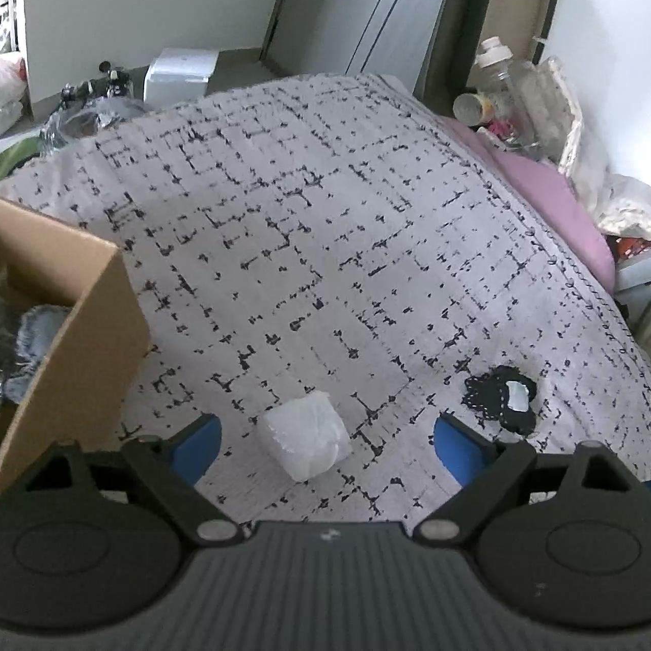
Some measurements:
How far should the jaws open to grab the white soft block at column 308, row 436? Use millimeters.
44
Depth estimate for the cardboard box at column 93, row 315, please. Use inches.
5.1
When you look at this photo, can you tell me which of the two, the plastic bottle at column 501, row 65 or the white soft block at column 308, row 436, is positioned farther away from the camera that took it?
plastic bottle
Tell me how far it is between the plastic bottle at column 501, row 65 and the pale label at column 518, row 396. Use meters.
0.535
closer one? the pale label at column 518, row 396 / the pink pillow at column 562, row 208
pale label
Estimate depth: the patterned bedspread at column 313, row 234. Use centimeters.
29.1
